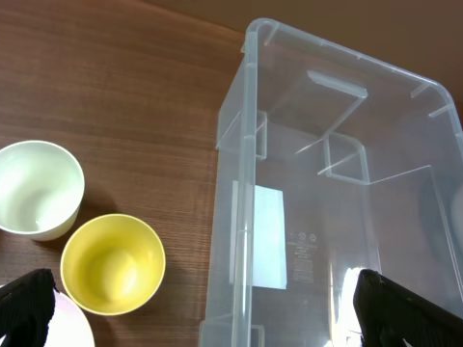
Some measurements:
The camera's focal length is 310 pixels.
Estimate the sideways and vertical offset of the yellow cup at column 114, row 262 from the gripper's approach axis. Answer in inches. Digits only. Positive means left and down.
(+3.6, +5.6)
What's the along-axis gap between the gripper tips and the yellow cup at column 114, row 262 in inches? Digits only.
6.6
